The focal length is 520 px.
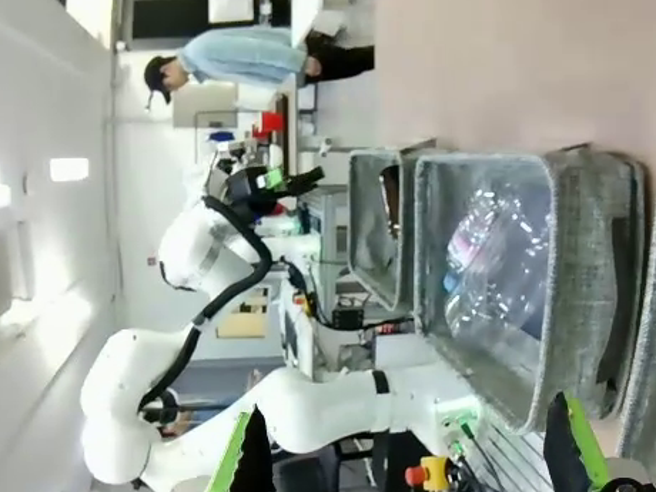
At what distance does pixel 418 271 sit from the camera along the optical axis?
2.051ft

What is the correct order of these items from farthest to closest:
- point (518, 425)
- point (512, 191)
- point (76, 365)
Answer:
point (76, 365) → point (512, 191) → point (518, 425)

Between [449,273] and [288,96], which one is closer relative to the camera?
[449,273]

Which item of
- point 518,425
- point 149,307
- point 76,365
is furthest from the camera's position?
point 149,307

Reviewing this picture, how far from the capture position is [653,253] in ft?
0.828

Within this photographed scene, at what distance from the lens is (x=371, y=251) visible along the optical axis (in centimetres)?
92.6

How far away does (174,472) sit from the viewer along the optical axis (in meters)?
0.762

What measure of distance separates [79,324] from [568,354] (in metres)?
4.446

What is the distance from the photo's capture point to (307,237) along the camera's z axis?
2.373 meters

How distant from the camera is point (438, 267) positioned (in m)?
0.621

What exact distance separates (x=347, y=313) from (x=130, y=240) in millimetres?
3788

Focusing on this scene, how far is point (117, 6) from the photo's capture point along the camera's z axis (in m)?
5.016

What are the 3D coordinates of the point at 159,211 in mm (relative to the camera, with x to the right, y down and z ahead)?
(-1843, -384, 5484)

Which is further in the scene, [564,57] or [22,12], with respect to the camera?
[22,12]

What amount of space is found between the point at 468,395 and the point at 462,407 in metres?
0.023

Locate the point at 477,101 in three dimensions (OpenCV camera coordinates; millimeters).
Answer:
(182, -175, 601)

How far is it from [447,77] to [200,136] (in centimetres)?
516.9

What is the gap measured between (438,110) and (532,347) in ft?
1.209

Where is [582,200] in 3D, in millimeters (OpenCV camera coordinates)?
(178, -33, 335)

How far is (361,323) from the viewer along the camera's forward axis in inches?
95.53

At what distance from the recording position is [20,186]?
122.42 inches

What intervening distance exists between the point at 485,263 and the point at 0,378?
2.960 metres

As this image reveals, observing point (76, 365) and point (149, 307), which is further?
point (149, 307)
